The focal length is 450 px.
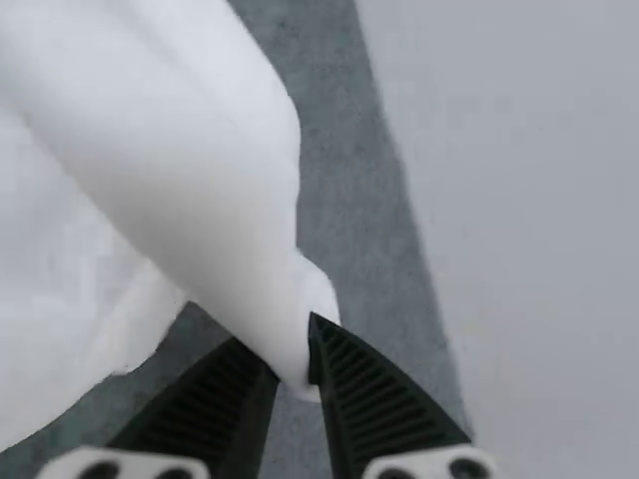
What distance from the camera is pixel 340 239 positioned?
1.194 ft

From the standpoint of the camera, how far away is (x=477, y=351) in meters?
0.477

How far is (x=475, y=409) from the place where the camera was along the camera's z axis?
20.11 inches

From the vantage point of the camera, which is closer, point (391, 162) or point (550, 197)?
point (550, 197)

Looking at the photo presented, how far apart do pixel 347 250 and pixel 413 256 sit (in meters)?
0.115

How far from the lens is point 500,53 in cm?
33.6

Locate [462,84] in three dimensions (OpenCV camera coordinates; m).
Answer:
(0.108, -0.126, 0.364)

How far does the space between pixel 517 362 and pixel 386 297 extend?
15.0cm

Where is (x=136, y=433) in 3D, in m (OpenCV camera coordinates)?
(-0.034, 0.035, 0.081)

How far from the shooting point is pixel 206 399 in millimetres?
92

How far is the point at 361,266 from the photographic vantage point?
39.1 cm

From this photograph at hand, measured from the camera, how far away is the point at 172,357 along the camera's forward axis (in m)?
0.247

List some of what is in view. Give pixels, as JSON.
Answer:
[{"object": "white shirt", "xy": [170, 189]}]

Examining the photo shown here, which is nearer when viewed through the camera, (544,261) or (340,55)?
(340,55)

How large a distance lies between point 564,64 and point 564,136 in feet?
0.170

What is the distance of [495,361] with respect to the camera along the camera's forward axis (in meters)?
0.467

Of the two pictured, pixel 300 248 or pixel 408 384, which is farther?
pixel 300 248

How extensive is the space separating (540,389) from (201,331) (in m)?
0.349
